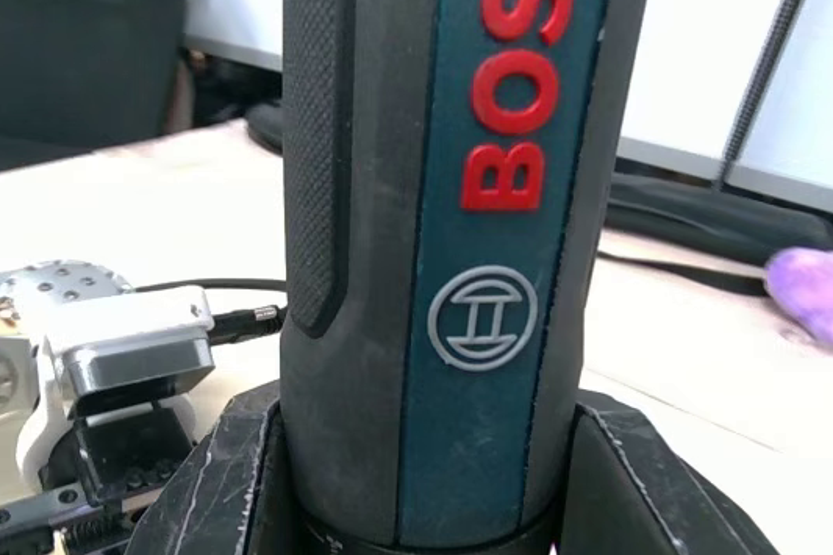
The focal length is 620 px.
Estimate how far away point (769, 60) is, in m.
0.69
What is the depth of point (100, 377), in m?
0.17
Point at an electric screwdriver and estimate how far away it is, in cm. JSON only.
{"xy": [455, 86], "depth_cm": 5.7}
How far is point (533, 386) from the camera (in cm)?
6.8
